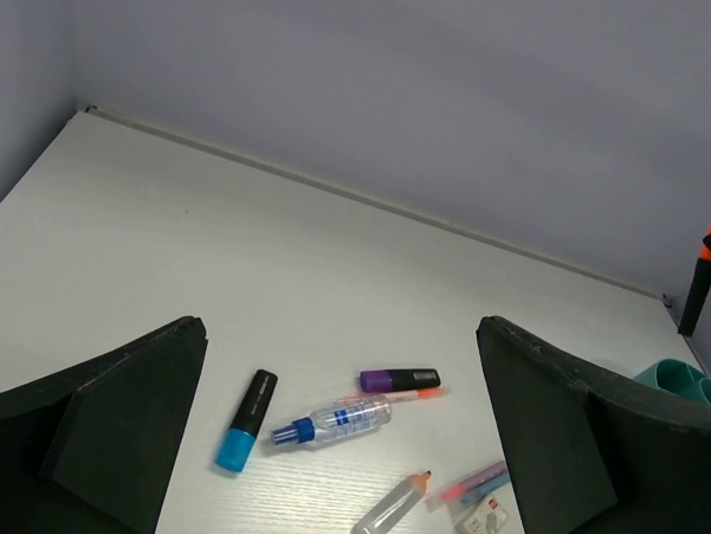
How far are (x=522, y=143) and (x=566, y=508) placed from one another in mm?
716

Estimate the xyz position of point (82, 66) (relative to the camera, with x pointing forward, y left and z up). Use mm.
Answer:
(644, 380, 278)

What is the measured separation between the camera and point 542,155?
741 mm

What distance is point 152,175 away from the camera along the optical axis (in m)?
0.615

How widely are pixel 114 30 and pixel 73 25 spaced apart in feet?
0.160

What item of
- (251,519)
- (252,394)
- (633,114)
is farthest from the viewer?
(633,114)

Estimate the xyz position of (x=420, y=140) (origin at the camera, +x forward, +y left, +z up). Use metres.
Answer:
(0.724, -0.102, 0.197)

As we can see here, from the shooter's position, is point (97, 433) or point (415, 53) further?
point (415, 53)

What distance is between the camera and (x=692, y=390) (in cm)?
59.6

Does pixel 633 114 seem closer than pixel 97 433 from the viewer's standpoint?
No

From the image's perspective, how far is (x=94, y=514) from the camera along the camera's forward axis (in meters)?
0.090

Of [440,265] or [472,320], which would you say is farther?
[440,265]

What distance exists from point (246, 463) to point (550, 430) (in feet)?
1.248

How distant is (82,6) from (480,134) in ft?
1.872

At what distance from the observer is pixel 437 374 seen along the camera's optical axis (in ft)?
1.847

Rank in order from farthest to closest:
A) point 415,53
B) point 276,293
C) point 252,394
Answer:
point 415,53
point 276,293
point 252,394

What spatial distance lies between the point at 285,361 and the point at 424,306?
0.758 feet

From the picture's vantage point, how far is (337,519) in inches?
16.39

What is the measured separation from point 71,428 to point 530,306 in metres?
0.747

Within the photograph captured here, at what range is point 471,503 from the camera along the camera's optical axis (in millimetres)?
475

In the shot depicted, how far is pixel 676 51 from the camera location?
0.626m

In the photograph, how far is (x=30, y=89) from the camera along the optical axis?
0.542 metres

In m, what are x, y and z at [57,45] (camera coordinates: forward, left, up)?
(0.576, 0.370, 0.275)
